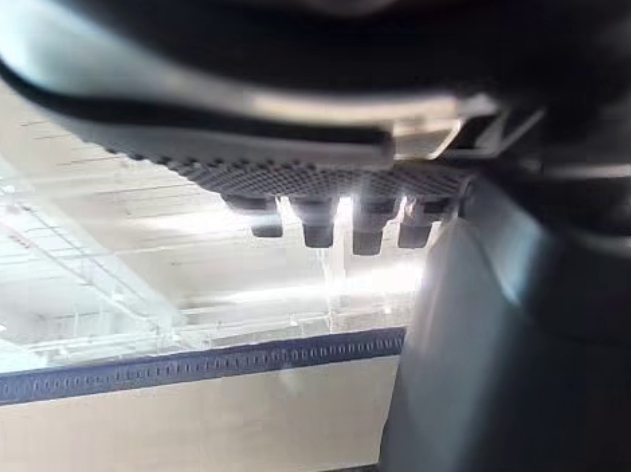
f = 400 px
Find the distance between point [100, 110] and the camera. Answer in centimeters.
The depth is 5.2 centimeters.
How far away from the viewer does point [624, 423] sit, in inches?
Around 1.6 inches.
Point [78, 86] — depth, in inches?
2.0 inches, roughly.
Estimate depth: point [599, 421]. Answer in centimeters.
About 4.1 centimeters.
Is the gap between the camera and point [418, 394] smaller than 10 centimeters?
yes
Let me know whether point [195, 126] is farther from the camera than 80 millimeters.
no
